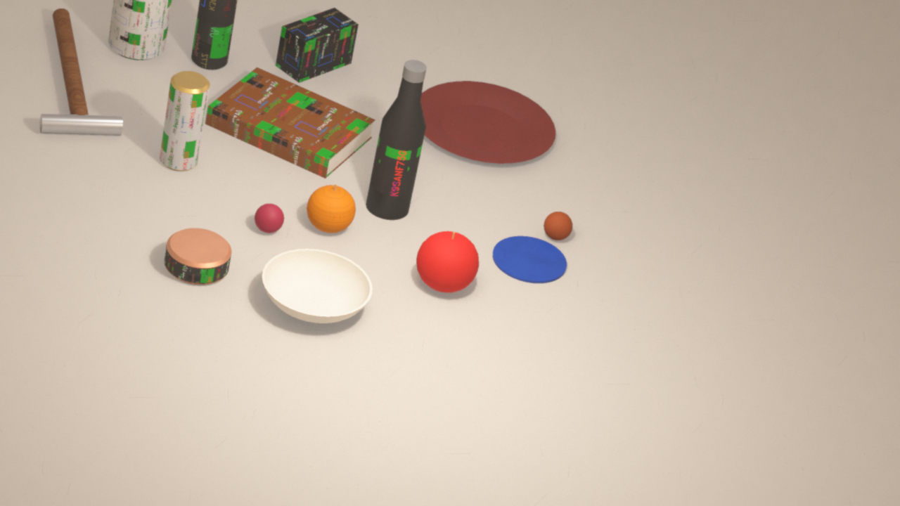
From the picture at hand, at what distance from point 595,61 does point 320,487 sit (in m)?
1.130

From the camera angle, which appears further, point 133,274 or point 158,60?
point 158,60

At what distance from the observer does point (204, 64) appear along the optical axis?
4.287m

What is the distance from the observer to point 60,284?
3.830 metres

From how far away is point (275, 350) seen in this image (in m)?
3.798

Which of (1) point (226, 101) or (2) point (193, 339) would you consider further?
(1) point (226, 101)

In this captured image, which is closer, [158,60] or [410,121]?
[410,121]

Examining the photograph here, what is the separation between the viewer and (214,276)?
12.716 ft

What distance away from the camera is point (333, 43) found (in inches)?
169.99

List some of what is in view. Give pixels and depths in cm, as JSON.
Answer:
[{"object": "can", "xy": [197, 256], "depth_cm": 387.1}, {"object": "box", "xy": [316, 45], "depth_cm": 429.0}]

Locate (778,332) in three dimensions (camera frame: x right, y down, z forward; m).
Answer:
(0.440, 0.106, 4.020)

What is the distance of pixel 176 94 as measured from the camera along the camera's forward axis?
4008 mm

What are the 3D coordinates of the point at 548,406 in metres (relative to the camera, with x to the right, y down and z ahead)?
(0.125, 0.195, 3.802)

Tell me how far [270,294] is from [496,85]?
682mm

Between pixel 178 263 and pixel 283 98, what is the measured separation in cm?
43.6

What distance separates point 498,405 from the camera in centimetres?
378.7

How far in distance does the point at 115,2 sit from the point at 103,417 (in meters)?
0.831

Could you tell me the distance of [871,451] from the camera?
3.844m
